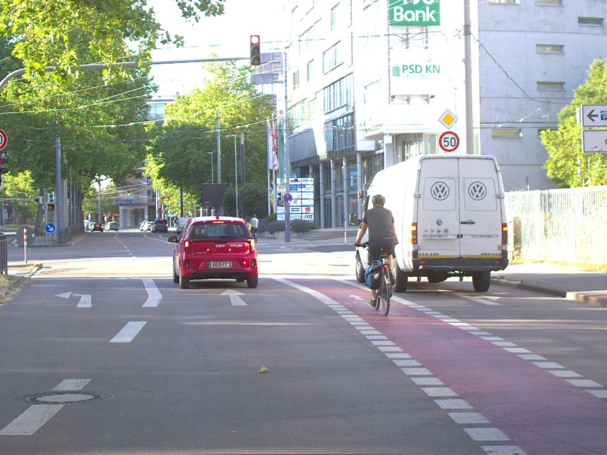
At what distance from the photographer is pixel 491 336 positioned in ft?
52.5

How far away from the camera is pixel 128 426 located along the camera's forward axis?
30.2ft

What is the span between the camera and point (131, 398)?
10.5 meters

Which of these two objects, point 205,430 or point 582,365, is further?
point 582,365

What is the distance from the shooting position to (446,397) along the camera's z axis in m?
10.6

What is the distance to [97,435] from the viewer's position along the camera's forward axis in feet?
29.0

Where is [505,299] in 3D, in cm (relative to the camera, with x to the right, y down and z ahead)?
(361, 128, 2323)

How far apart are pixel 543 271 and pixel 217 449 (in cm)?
2331

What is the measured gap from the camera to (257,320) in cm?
1824

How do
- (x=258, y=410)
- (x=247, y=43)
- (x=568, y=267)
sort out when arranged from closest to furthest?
(x=258, y=410) → (x=568, y=267) → (x=247, y=43)

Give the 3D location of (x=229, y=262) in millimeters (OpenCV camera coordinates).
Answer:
(-1508, 719, 26473)

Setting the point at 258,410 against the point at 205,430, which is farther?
the point at 258,410

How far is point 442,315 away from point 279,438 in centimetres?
1079

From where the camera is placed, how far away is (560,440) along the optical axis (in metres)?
8.68

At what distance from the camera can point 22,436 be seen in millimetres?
8790

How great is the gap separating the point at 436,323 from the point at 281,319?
7.29 feet

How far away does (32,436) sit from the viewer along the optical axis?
8760mm

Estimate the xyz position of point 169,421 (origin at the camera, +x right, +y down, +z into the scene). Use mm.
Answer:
(-985, 1415, 9526)

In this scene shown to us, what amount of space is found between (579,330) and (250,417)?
8431 mm

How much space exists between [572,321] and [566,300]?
4558 mm

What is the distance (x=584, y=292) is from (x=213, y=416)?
1493cm

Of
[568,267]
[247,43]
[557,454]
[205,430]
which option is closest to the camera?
[557,454]
